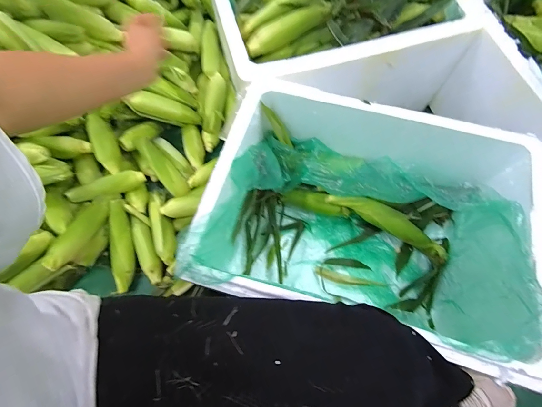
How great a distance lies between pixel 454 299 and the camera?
2.104 ft

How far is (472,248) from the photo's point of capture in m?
0.637

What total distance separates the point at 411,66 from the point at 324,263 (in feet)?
1.809

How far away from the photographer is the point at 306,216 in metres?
0.784

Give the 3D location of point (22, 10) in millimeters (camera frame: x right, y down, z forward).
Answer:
(-650, -506, 739)

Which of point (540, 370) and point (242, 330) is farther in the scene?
point (540, 370)

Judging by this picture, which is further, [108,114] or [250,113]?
[108,114]

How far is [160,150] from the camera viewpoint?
0.861 m

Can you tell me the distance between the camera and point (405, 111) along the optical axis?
0.588 metres

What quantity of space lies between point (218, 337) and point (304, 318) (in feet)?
0.331

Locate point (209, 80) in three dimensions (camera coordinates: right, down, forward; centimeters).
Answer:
(-20.2, -40.6, 93.0)

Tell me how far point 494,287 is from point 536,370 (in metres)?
0.170

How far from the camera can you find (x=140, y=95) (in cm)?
79.6

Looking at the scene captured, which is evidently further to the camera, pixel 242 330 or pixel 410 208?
pixel 410 208

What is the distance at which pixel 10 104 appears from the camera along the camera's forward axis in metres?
0.326

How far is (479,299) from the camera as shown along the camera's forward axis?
568 millimetres

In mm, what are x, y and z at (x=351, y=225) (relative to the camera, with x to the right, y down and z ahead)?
(221, 59, 773)

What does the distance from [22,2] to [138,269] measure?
0.757 metres

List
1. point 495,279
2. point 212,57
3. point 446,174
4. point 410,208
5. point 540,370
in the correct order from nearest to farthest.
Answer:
point 540,370
point 495,279
point 446,174
point 410,208
point 212,57

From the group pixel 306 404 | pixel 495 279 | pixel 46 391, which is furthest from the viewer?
pixel 495 279

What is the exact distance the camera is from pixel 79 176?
79.6cm

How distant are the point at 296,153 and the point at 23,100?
53.4 centimetres

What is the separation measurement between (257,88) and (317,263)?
456 millimetres
